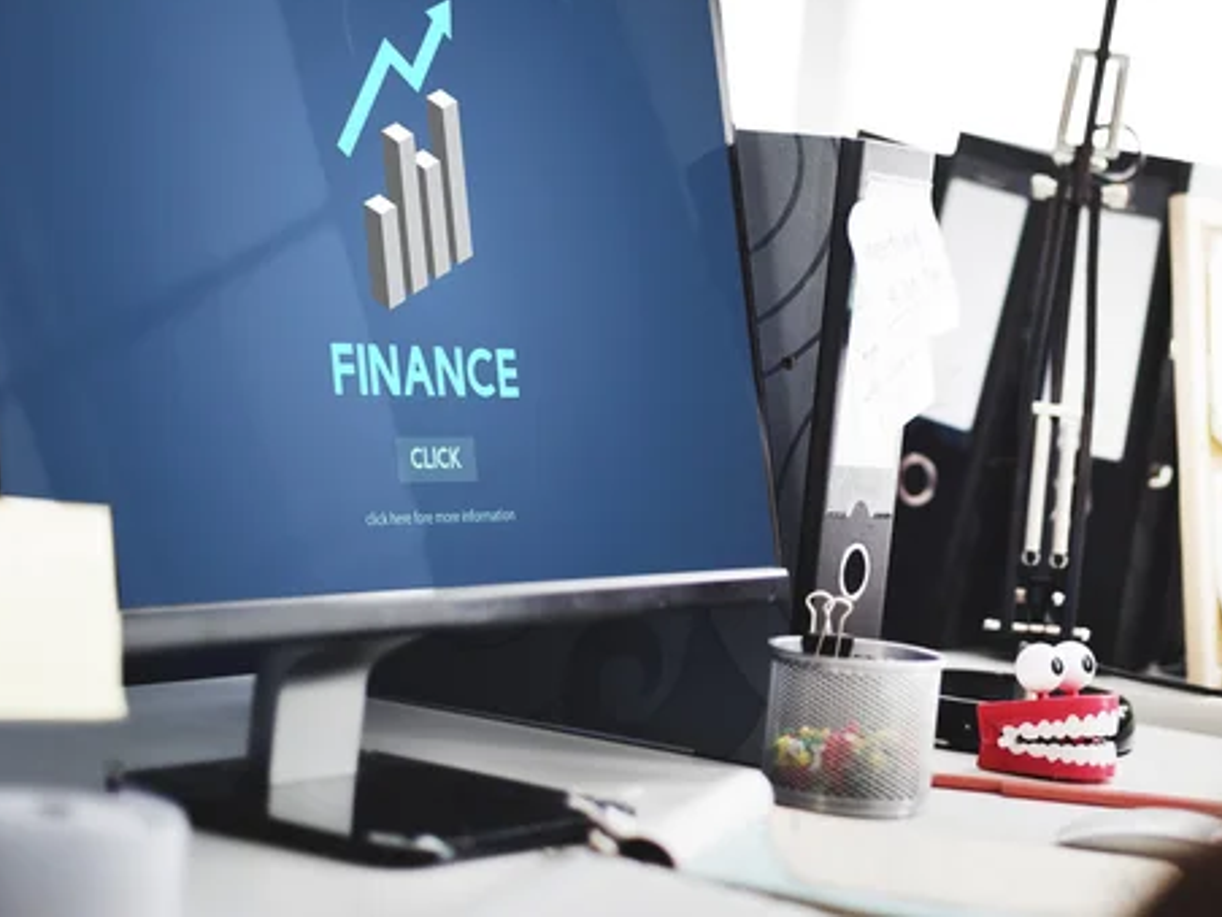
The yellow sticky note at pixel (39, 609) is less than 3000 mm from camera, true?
Yes

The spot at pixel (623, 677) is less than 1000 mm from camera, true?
No

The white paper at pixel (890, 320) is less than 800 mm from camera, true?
No

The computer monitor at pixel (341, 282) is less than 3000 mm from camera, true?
Yes

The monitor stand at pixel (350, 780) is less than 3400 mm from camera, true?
Yes

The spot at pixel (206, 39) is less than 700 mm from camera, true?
No

